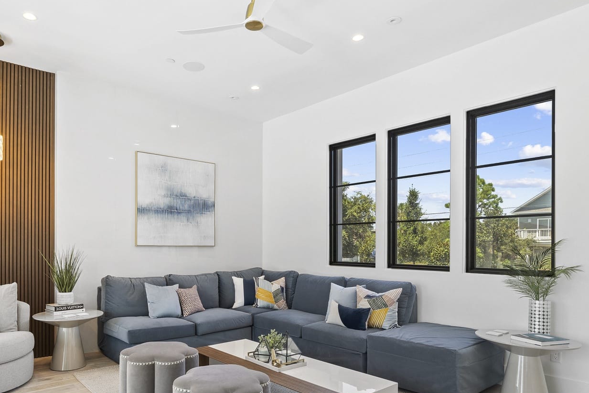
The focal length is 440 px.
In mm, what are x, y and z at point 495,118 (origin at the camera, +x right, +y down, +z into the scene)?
(1768, -669, 4303)

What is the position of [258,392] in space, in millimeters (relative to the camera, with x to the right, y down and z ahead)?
(-203, 1088, 2323)

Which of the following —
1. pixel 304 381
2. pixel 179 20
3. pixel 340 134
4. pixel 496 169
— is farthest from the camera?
pixel 340 134

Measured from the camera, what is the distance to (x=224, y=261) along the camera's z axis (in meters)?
5.80

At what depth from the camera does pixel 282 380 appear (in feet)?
9.31

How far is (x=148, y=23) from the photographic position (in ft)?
11.7

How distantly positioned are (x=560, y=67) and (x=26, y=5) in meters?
4.10

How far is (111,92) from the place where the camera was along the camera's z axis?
16.0 feet

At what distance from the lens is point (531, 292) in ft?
11.9

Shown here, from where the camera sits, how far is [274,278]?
555 centimetres

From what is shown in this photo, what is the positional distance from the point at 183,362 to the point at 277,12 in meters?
2.70

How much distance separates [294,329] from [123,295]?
184 centimetres

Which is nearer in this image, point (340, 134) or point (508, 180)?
point (508, 180)

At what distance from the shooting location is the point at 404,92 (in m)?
4.85

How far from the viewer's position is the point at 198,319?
14.4 feet

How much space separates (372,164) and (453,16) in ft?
6.08

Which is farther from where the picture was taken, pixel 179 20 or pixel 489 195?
pixel 489 195

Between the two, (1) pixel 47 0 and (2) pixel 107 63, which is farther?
(2) pixel 107 63

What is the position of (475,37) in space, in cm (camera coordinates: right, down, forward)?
(152, -133, 416)

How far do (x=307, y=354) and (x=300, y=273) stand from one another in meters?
1.57

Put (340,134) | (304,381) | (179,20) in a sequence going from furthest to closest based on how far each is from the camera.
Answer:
(340,134) > (179,20) > (304,381)

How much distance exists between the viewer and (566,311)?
3.59 m

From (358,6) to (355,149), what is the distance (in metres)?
2.14
